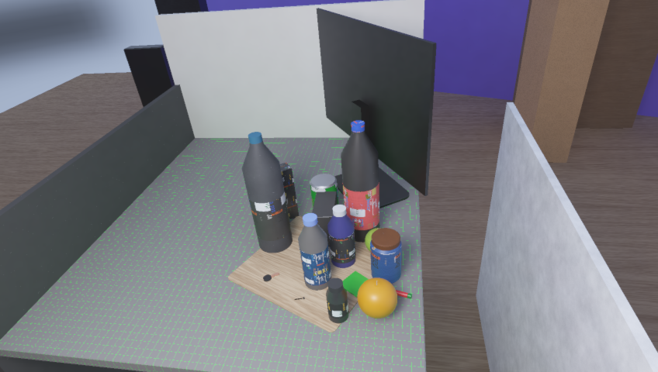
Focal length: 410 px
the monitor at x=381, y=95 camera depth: 39.8 in
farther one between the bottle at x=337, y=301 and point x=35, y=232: Point x=35, y=232
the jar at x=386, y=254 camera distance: 33.9 in
